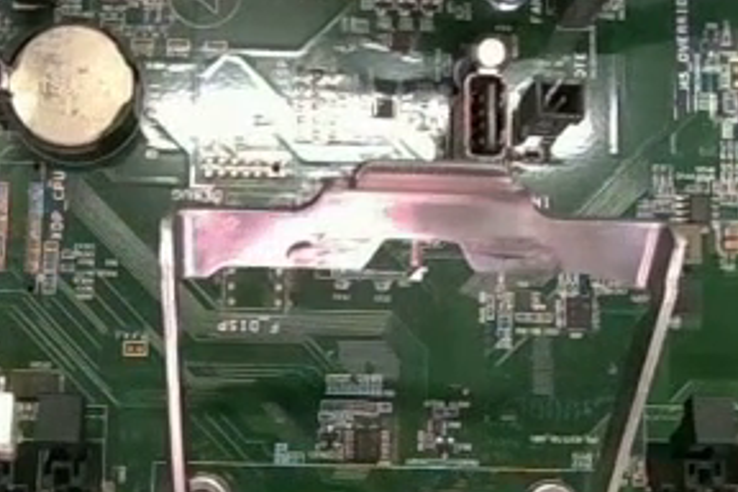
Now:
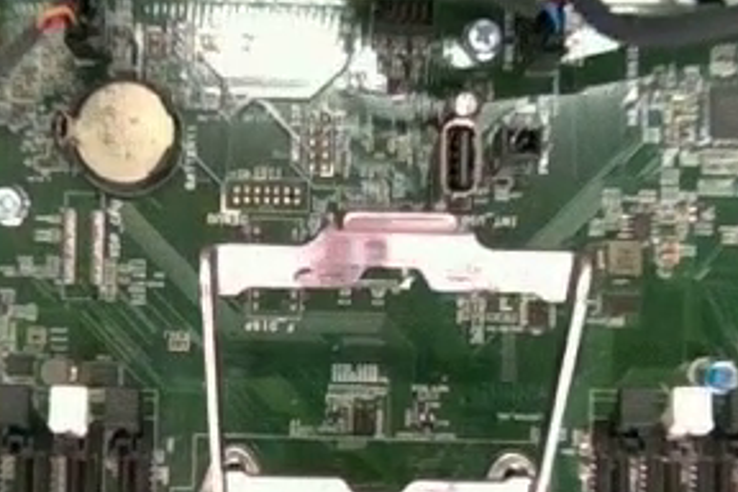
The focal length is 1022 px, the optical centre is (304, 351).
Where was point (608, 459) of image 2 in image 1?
[670, 490]
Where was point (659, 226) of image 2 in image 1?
[720, 209]
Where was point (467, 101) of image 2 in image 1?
[494, 49]
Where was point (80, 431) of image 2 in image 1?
[5, 451]
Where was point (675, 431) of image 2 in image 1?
out of view
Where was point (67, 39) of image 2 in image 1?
out of view
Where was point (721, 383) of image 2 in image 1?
out of view
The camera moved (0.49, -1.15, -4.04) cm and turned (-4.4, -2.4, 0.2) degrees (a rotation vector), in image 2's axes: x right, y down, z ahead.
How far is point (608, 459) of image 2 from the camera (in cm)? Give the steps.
Same point in image 1: (670, 490)
Lens distortion: small
With the camera's turn undone = (670, 490) rotated by (4.4, 2.4, -0.2) degrees = (716, 411)
Shift in x = 716 - 608 = 108 px
Pixels from centre = 716 - 304 = 412 px
Depth = (focal length * move right - pixels from centre * move ahead) / shift = (1022 * 0.49 - 412 * (-4.04)) / 108 = (500.78 - (-1664.48)) / 108 = 2165.26 / 108 = 20.0 cm
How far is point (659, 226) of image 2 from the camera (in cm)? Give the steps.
Same point in image 1: (720, 209)
Lens distortion: small
With the camera's turn undone = (720, 209) rotated by (4.4, 2.4, -0.2) degrees = (776, 123)
Shift in x = 776 - 659 = 117 px
Pixels from centre = 776 - 304 = 472 px
Depth = (focal length * move right - pixels from centre * move ahead) / shift = (1022 * 0.49 - 472 * (-4.04)) / 117 = (500.78 - (-1906.88)) / 117 = 2407.66 / 117 = 20.6 cm
